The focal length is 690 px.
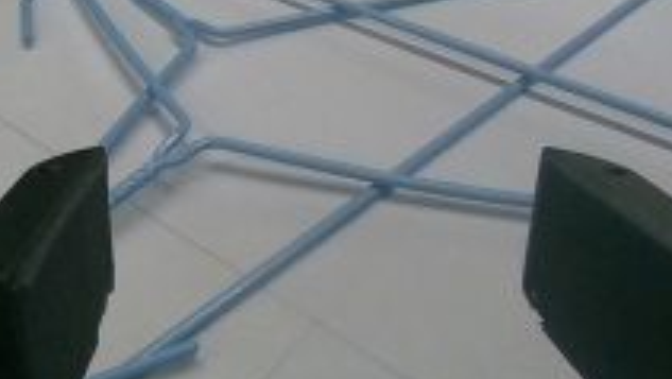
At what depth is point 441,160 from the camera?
9.46 inches

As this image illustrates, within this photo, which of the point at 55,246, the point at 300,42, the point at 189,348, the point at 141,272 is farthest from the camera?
the point at 300,42

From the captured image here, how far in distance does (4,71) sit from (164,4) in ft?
0.238

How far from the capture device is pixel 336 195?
22.8 cm

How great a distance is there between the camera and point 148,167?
22.3cm

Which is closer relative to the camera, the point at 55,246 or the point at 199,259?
the point at 55,246

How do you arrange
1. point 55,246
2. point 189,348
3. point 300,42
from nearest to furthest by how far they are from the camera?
point 55,246 → point 189,348 → point 300,42

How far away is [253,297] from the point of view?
20.0cm

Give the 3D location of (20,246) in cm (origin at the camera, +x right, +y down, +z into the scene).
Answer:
(-3.3, 0.6, 6.9)

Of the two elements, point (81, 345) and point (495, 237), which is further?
point (495, 237)

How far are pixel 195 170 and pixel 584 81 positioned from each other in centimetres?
15.0

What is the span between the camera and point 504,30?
0.292m

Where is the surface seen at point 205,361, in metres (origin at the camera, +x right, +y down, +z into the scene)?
(-0.036, 0.046, 0.186)

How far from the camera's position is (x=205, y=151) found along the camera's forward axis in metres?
0.234

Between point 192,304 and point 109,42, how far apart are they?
0.446 ft

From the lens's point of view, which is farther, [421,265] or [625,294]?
[421,265]

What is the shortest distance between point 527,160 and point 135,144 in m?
0.135

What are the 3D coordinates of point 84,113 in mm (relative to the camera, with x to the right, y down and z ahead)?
(-94, -29, 250)

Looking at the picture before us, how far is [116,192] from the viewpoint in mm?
217

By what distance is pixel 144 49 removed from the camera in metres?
0.278

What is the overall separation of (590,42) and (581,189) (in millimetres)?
214

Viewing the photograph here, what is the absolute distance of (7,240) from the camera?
0.071 metres
